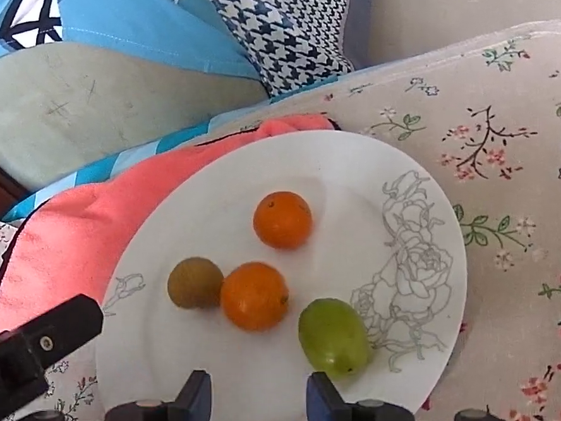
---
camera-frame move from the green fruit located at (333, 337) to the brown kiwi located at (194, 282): 6.3 cm to the left, 2.0 cm up and 6.2 cm forward
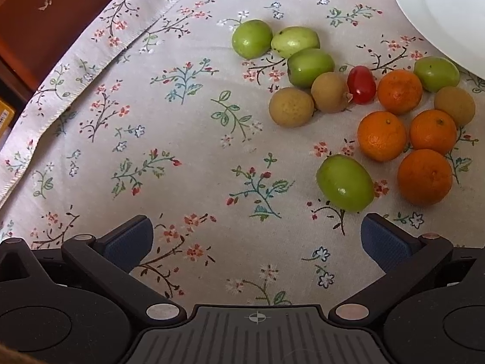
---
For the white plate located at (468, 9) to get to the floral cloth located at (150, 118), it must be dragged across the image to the left.
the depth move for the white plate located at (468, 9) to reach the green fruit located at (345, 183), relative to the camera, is closer
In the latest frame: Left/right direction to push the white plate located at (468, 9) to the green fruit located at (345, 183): left.
